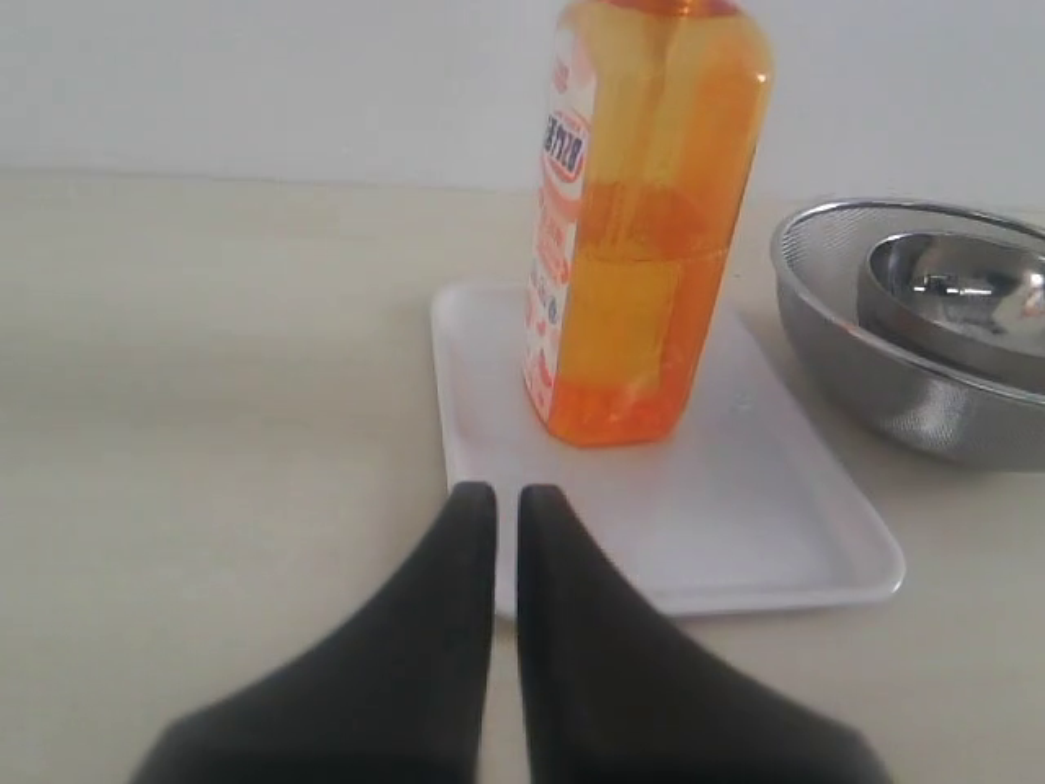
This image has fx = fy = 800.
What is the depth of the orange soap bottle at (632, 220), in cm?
36.8
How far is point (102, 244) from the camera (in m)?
0.541
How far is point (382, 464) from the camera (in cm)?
38.6
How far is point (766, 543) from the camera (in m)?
0.363
